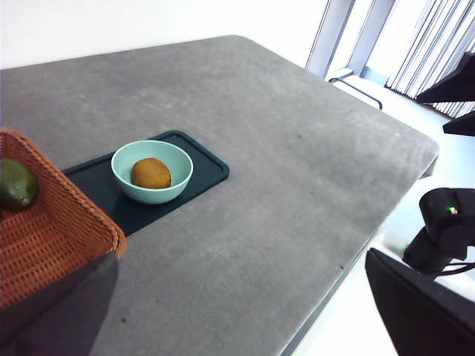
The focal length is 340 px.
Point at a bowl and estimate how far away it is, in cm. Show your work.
Pixel: (175, 159)
Edges: (113, 172), (191, 172)
Apparent size = 191 - 113 = 78 px
Actual size: about 11.7 cm
Depth = focal length * actual size / apparent size = 340 * 11.7 / 78 = 51.0 cm
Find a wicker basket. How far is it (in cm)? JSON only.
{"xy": [50, 239], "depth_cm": 43.8}
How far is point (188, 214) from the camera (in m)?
0.54
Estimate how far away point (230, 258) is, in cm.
49.0
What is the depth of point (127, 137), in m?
0.65
